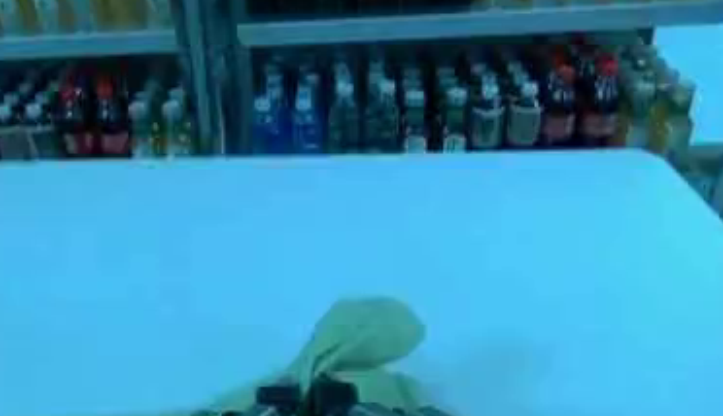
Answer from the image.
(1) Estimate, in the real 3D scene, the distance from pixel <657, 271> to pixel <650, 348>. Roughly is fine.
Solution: Roughly 3 inches.
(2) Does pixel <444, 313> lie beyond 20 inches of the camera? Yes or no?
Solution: No.
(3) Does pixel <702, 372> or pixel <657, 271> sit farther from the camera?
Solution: Pixel <657, 271>.
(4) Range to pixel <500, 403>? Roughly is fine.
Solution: Roughly 14 inches.
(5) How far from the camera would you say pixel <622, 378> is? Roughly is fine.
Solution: Roughly 15 inches.
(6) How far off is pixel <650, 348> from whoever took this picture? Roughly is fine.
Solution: Roughly 16 inches.
